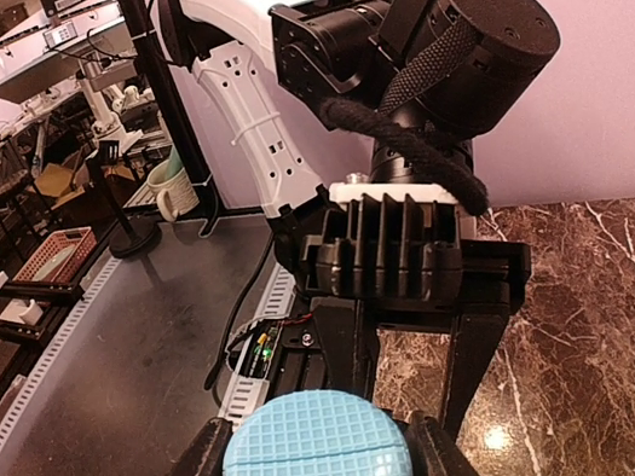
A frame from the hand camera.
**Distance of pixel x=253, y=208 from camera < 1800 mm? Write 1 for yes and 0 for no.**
1

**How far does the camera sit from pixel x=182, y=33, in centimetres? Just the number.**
36.7

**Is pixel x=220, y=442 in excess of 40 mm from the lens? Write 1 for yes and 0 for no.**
1

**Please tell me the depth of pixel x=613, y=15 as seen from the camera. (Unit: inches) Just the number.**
16.3

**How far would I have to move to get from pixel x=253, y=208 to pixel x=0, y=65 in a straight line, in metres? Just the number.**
3.543

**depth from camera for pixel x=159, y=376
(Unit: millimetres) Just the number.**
490

